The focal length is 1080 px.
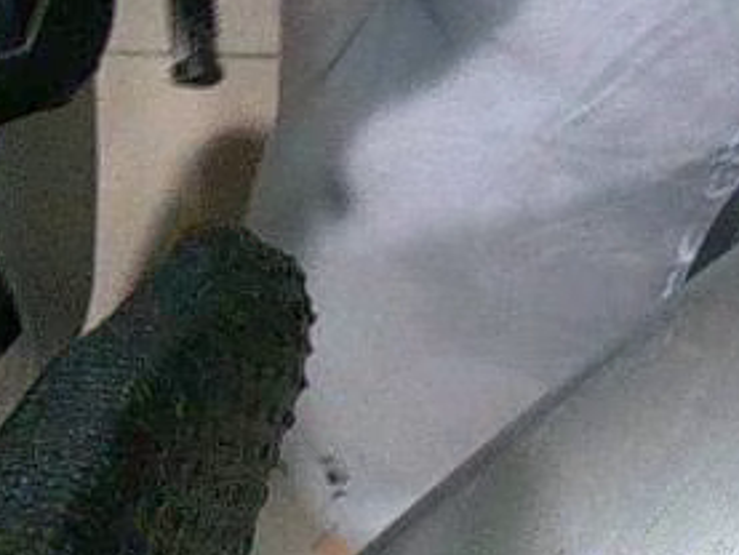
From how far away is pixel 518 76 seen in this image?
34.1cm

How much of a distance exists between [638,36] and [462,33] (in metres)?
0.06

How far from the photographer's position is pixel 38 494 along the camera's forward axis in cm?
6.8

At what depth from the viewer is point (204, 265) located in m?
0.10

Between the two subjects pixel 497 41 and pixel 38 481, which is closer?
pixel 38 481

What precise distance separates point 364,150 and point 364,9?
0.162ft

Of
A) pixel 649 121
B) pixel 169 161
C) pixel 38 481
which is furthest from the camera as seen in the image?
pixel 169 161

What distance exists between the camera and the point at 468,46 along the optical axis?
34.8cm

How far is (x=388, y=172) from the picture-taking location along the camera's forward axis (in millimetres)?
382

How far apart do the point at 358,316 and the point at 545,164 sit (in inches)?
4.35

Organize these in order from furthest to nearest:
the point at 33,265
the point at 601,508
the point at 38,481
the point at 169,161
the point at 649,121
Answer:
the point at 169,161 > the point at 33,265 > the point at 649,121 > the point at 601,508 > the point at 38,481

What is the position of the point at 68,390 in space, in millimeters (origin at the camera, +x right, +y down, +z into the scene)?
(-19, 7, 76)

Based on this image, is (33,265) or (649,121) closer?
(649,121)

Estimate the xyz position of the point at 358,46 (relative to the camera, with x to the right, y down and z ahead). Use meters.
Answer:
(-0.003, -0.080, 0.375)

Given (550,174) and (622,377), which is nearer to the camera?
(622,377)

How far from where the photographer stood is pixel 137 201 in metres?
0.69

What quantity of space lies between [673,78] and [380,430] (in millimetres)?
203

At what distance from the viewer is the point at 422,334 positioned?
0.41 meters

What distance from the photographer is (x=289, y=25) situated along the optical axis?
397 mm

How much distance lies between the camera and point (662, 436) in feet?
0.53

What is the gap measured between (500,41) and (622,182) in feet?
0.20

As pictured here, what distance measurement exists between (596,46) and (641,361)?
17.3cm

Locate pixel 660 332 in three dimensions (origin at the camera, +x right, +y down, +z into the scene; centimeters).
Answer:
(5.0, 1.0, 18.2)
